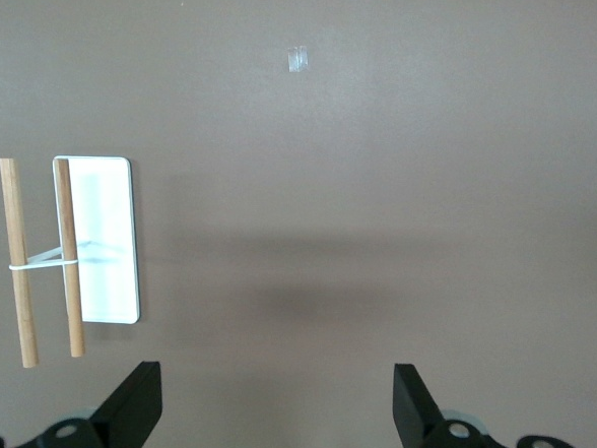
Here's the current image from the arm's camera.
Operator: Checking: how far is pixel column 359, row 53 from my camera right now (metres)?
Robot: 0.490m
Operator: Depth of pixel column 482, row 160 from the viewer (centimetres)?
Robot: 50.4cm
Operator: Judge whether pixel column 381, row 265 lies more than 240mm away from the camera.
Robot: yep
